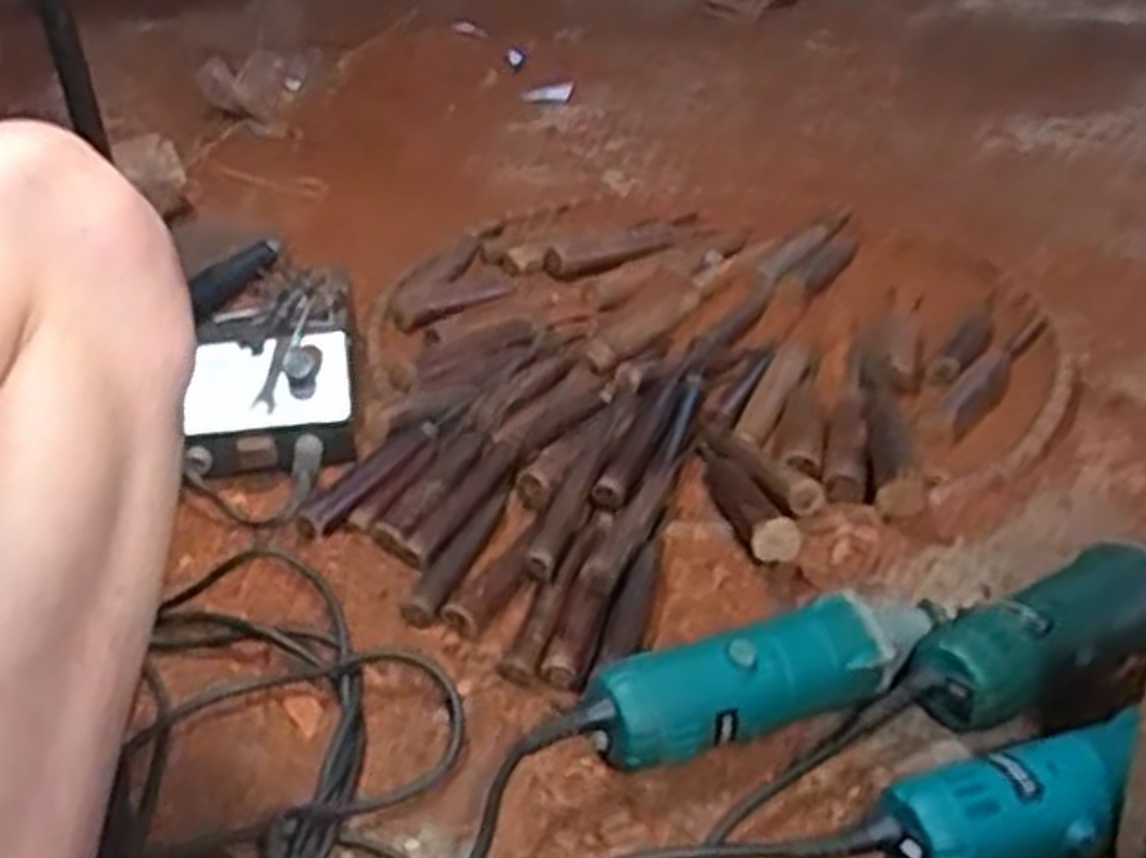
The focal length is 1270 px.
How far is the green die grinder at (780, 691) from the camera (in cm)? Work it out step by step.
Endpoints: (601, 726), (937, 620)
Actual size ≈ 17.6 cm
Apparent size = √((937 - 601)² + (726 - 620)²) = 352 px
Distance = focal length · actual size / apparent size = 1270 · 17.6 / 352 = 63.5 cm
